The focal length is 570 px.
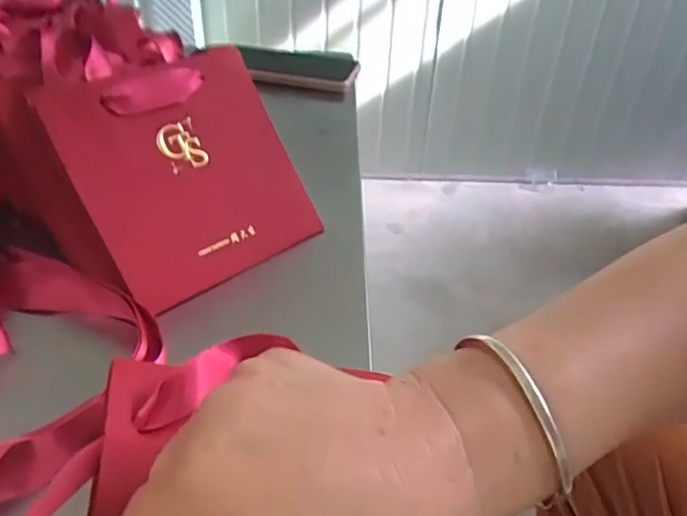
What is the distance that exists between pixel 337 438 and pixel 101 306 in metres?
0.214

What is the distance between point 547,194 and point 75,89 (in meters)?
1.918

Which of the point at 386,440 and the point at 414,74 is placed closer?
the point at 386,440

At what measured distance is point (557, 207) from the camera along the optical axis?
2002mm

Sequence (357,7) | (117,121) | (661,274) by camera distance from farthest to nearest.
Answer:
(357,7), (117,121), (661,274)

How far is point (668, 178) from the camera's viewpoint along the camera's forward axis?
7.132 ft

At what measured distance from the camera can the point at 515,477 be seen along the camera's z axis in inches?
6.60

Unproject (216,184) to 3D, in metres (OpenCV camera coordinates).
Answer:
(-0.083, -0.048, 0.371)

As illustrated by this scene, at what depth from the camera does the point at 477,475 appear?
16.4 centimetres

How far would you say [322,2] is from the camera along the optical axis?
1562 mm

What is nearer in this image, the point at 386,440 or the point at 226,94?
the point at 386,440

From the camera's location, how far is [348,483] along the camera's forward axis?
0.153 m

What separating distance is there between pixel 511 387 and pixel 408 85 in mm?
1945

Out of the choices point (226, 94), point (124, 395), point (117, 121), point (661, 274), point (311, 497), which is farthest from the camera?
point (226, 94)

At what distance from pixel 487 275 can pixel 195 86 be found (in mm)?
1523

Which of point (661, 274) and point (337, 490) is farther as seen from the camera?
point (661, 274)

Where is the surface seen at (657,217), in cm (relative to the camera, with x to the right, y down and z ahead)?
(111.0, -14.2, 201.2)

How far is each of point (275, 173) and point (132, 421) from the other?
212mm

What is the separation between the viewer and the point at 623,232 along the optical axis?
196.8 centimetres

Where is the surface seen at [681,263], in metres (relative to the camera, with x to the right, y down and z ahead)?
(0.128, 0.002, 0.215)

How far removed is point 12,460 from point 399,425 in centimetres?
17.6

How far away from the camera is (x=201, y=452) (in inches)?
5.99

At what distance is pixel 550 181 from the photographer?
209.4 centimetres
